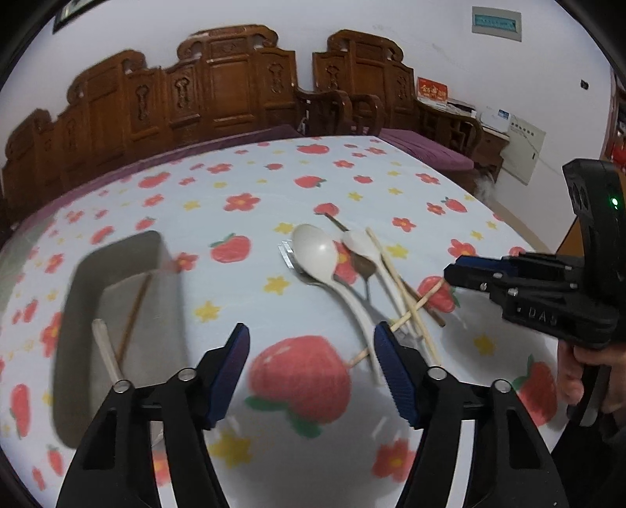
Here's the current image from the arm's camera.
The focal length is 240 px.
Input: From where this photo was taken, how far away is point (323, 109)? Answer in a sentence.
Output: The distance between the lens and point (323, 109) is 31.4 inches.
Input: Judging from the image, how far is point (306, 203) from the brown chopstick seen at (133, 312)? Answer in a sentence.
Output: In the real scene, point (306, 203) and the brown chopstick seen at (133, 312) are separated by 10.7 inches, point to point.
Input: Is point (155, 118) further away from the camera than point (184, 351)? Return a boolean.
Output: True
